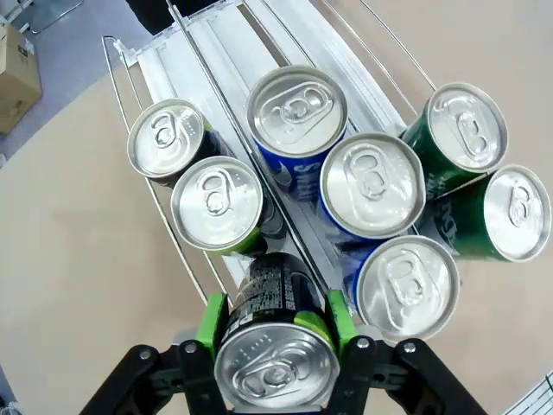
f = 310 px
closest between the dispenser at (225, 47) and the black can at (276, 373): black can
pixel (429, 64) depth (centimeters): 29
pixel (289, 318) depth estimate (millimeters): 109
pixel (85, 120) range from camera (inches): 13
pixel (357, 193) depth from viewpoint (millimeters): 142
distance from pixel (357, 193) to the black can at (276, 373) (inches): 3
